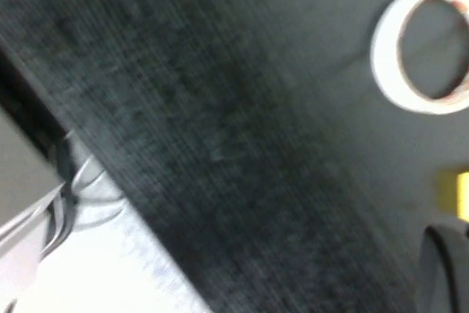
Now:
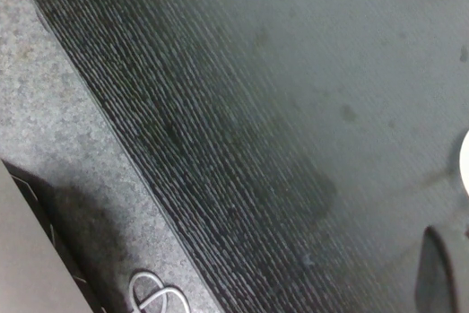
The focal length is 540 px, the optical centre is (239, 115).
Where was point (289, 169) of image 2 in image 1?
[198, 63]
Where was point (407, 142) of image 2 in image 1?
[324, 25]
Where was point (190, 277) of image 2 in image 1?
hidden
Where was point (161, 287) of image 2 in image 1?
hidden
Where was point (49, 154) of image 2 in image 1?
out of view
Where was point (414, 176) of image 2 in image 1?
[329, 61]
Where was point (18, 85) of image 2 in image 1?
out of view
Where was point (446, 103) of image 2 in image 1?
out of view
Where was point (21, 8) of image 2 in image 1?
out of view
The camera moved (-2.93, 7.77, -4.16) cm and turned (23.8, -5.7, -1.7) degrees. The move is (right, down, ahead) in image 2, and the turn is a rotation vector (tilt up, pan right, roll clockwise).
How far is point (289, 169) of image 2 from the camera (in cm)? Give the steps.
Match in image 1: (198, 63)
Lens distortion: small
Without the rotation = (198, 63) rotated by (-23.8, 5.7, 1.7) degrees = (250, 293)
Disparity in y = 293 - 169 = 124 px
Pixels from centre = 293 - 115 = 178 px
Depth = (focal length * move down - pixels from centre * move ahead) / disparity = (540 * 7.77 - 178 * (-4.16)) / 124 = (4195.8 - (-740.48)) / 124 = 4936.28 / 124 = 39.8 cm
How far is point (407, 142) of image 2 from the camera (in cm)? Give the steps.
Match in image 1: (324, 25)
Lens distortion: small
Without the rotation = (324, 25) rotated by (-23.8, 5.7, 1.7) degrees = (382, 257)
Disparity in y = 257 - 142 = 115 px
Pixels from centre = 257 - 115 = 142 px
Depth = (focal length * move down - pixels from centre * move ahead) / disparity = (540 * 7.77 - 142 * (-4.16)) / 115 = (4195.8 - (-590.72)) / 115 = 4786.52 / 115 = 41.6 cm
